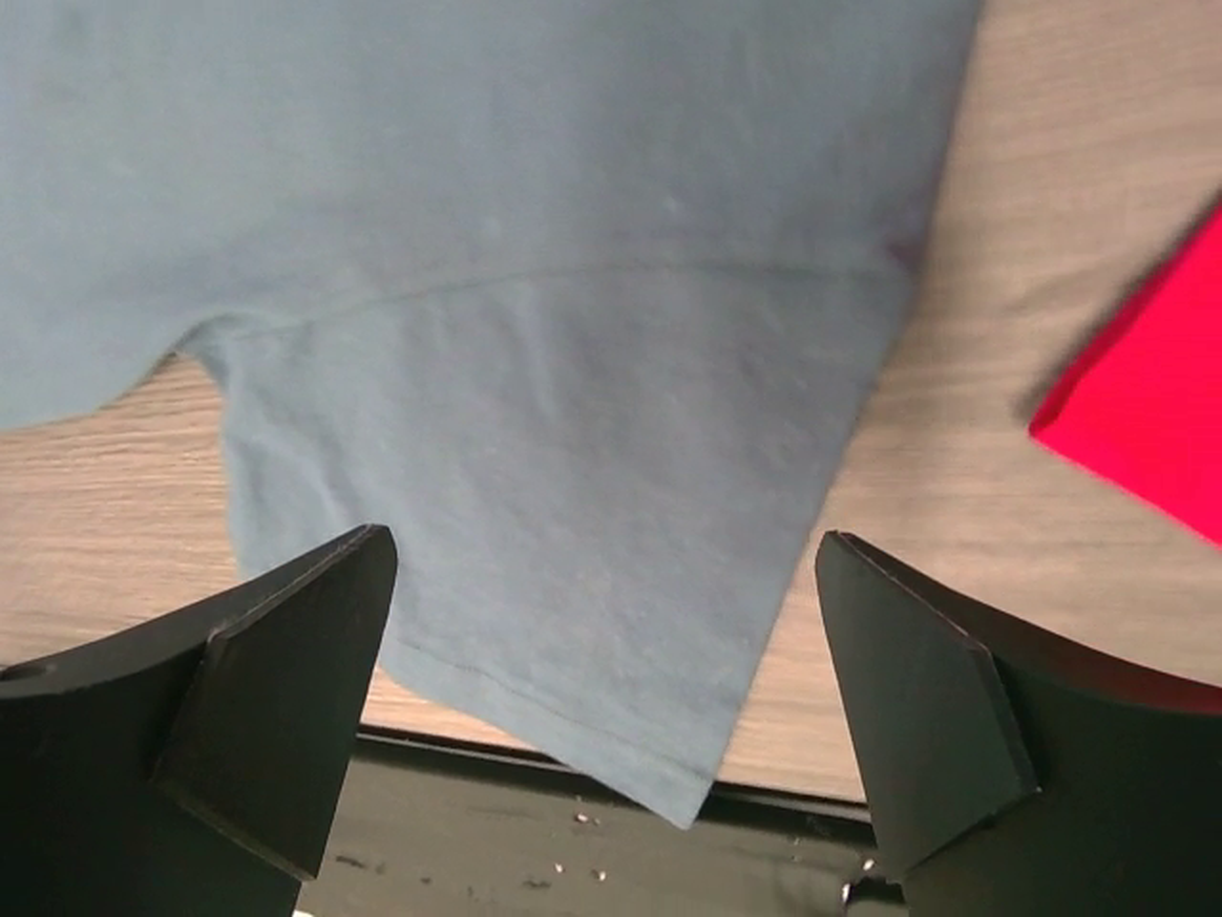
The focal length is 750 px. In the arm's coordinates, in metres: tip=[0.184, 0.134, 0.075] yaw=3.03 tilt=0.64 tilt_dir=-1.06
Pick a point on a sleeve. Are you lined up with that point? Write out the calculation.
Sleeve: at (573, 554)
Going straight down, the gripper lands at: (697, 448)
Offset right in the image ~ -0.038 m
Offset up in the image ~ -0.040 m
Image right, in the arm's axes = (cos(yaw), sin(yaw)) = (cos(3.03), sin(3.03)) = (-0.994, 0.111)
Image up, in the arm's axes = (-sin(yaw), cos(yaw)) = (-0.111, -0.994)
Move = offset right * image right + offset up * image up = -0.038 * (-0.994, 0.111) + (-0.040) * (-0.111, -0.994) = (0.042, 0.036) m
Goal = tip + move = (0.184, 0.134) + (0.042, 0.036) = (0.226, 0.170) m
Distance to move = sqrt(0.042**2 + 0.036**2) = 0.055 m
Lined up (within 0.02 m)? 0.055 >= 0.02, so no
